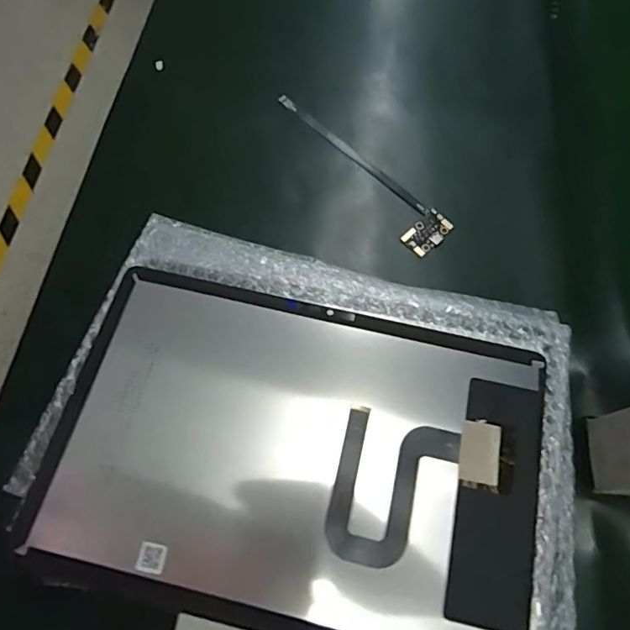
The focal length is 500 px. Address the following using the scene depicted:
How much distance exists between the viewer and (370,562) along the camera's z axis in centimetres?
24.3

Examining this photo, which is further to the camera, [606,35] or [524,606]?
[606,35]

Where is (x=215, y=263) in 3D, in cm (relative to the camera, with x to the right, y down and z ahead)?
(-6.1, -3.2, 30.9)

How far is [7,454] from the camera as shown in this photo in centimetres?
31.4

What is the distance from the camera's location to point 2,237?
1.173m

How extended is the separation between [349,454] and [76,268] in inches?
8.98

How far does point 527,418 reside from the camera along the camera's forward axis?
26.5 cm

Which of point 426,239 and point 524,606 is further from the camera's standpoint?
point 426,239

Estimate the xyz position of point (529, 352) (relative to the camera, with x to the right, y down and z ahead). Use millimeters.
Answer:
(123, 21, 280)

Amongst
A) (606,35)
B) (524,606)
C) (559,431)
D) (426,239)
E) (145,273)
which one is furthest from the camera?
(606,35)

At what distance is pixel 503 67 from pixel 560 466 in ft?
1.133

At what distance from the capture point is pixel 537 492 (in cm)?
25.5

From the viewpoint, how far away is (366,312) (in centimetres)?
29.5

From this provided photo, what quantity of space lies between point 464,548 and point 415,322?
0.392 ft

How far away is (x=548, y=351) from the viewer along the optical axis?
282 millimetres

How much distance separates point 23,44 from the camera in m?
1.624

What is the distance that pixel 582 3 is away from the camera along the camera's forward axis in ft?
1.355

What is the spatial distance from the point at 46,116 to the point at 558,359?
147.8 centimetres

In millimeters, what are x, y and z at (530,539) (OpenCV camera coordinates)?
(107, 111, 247)

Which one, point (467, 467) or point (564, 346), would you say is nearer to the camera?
point (467, 467)

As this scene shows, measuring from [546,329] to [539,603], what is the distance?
0.461 feet

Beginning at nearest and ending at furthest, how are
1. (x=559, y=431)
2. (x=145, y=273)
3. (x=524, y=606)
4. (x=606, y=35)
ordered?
(x=524, y=606) < (x=559, y=431) < (x=145, y=273) < (x=606, y=35)

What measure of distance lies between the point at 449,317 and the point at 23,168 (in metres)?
1.326
